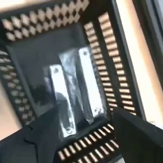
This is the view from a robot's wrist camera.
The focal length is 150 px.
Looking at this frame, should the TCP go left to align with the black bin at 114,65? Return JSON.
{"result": false}

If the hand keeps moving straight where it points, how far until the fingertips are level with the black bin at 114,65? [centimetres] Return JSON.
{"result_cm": 6.4}

